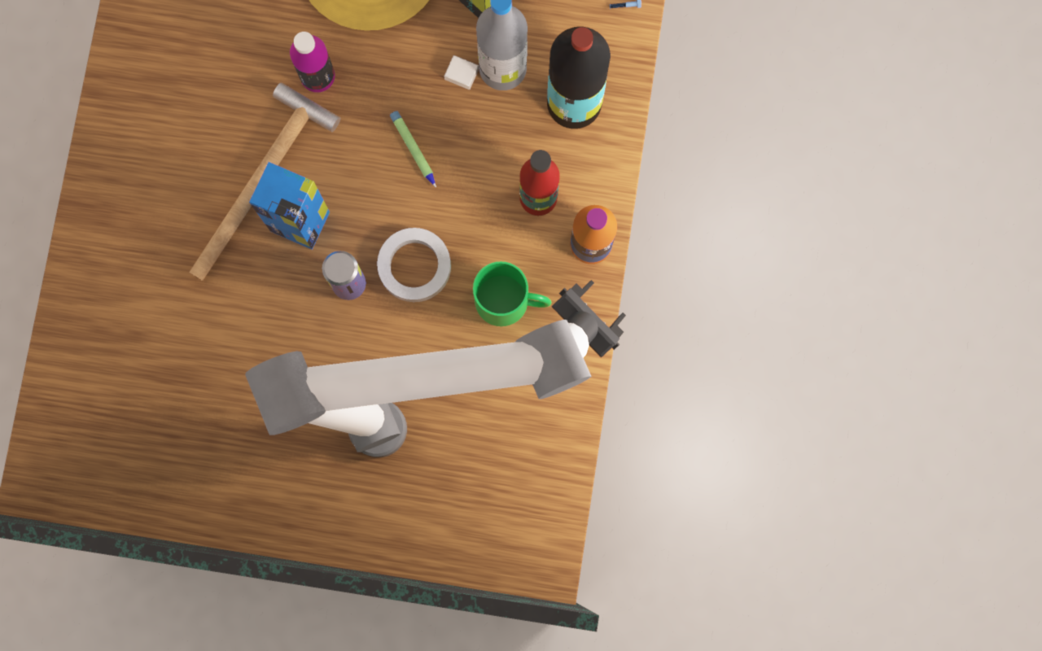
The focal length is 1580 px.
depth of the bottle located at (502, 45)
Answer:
2.32 meters
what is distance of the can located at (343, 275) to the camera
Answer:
2.34 meters
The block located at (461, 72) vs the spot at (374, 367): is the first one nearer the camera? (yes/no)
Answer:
no
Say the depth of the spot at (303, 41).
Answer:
2.36 meters
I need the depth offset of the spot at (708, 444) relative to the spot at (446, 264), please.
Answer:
0.67 meters
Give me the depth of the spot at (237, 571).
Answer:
1.91 meters
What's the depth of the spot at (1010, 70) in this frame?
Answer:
3.24 meters
